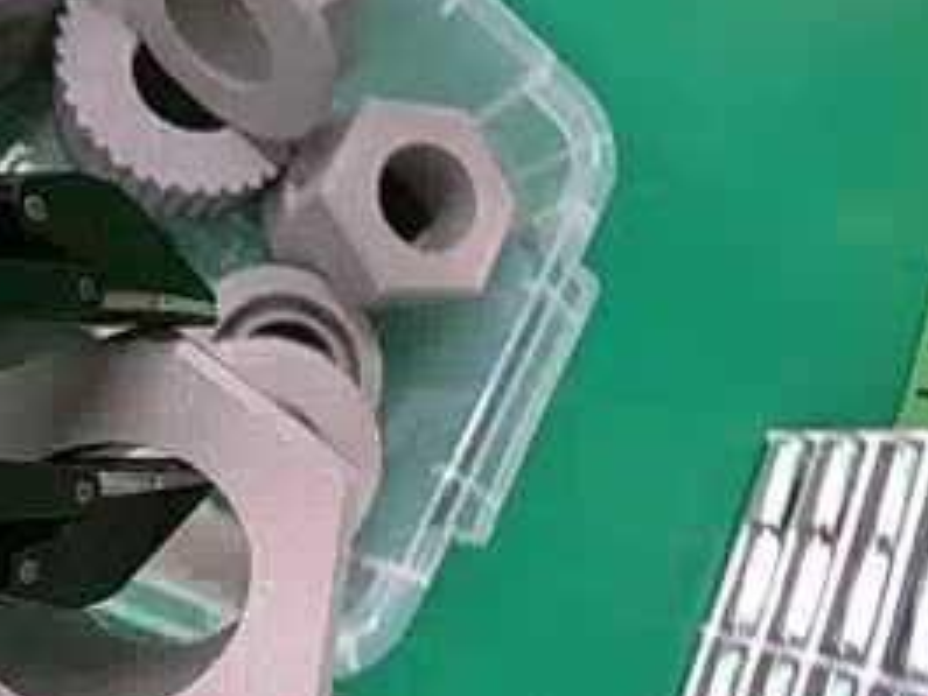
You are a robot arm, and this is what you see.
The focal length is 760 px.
**In the frame, is the hexagonal gray nut at (435, 204) to the right or to the left of the hex nut at (281, 43)?**
right

**Is the hexagonal gray nut at (435, 204) thinner than 20 cm in width? Reply YES or NO.**
YES

**the spot where the hexagonal gray nut at (435, 204) is: what camera-relative move (left/right, up/down, forward/back) gets the gear at (141, 138) there? Give it in centimeters. Roughly is fine.**
12 right, 1 down, 6 forward

**To head to the hex nut at (281, 43), should the hexagonal gray nut at (435, 204) move down or up in the image?**
up

